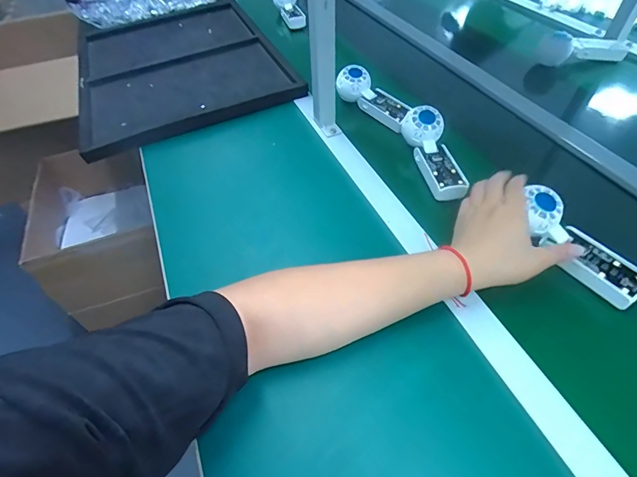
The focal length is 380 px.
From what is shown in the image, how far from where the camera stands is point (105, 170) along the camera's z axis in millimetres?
1069

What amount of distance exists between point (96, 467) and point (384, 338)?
275 millimetres

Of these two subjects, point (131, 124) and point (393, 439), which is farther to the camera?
point (131, 124)

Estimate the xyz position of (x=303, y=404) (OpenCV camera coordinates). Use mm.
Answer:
(-16, 169, 386)

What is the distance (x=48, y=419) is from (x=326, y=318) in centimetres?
23.1

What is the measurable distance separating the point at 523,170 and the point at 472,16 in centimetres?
90.0

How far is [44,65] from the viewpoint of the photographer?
100.6 centimetres

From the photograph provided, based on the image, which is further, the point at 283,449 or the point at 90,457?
the point at 283,449

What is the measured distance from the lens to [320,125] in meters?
0.651

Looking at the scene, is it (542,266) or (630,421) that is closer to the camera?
(542,266)

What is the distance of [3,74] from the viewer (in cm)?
99.4

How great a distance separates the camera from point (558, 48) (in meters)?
0.758

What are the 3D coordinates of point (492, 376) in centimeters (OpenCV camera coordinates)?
(16.9, 13.5, 37.2)

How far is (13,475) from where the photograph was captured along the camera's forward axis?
0.167 m

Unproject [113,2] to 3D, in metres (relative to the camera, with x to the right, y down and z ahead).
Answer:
(-0.589, -0.676, 1.049)

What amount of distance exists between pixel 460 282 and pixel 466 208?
0.358 feet

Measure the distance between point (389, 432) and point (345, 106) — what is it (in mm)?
589

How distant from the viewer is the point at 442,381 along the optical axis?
38.1 centimetres

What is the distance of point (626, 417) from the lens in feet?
1.738

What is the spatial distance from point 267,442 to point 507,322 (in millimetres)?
429

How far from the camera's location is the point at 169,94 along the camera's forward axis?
77.4 cm

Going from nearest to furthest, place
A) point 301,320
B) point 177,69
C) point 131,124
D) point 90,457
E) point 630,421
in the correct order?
point 90,457, point 301,320, point 630,421, point 131,124, point 177,69

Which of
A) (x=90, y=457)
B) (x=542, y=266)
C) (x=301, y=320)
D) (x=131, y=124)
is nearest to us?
(x=90, y=457)
